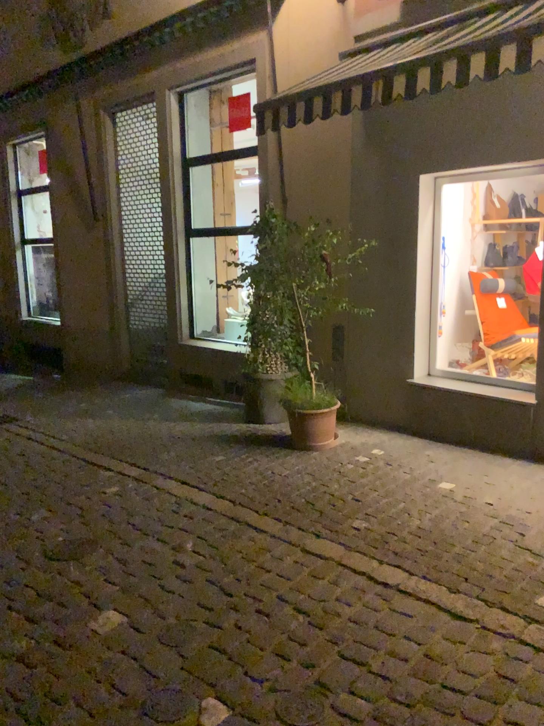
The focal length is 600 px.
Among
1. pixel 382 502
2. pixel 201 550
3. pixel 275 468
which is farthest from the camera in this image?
pixel 275 468

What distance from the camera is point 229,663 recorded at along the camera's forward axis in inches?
96.2

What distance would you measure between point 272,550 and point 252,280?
208 centimetres

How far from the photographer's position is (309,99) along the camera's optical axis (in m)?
4.13

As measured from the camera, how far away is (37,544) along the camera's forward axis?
350 cm

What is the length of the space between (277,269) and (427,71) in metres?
1.74

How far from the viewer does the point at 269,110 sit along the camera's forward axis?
4.48m

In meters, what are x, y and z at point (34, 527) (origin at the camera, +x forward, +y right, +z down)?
(3.73, -1.46, 1.07)

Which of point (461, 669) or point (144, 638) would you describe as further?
point (144, 638)

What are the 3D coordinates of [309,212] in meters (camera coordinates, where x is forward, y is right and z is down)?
(4.99, 0.31, -1.18)

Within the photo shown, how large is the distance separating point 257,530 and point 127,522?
838 mm

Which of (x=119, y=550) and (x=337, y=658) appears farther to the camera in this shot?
(x=119, y=550)

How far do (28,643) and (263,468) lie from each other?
7.58 ft

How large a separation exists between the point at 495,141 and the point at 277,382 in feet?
8.19

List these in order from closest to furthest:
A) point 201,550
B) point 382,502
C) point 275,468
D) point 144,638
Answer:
point 144,638 < point 201,550 < point 382,502 < point 275,468

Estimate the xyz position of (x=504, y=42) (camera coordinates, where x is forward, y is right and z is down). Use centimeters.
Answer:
(318, 123, -165)

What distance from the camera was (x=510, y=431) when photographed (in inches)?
183

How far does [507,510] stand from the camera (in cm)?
365

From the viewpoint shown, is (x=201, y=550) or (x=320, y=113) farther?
(x=320, y=113)

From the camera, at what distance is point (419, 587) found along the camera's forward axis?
2947mm

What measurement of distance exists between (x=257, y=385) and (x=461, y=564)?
2323 mm

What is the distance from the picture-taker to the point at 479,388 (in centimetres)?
488

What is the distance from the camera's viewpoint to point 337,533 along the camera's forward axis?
354 centimetres
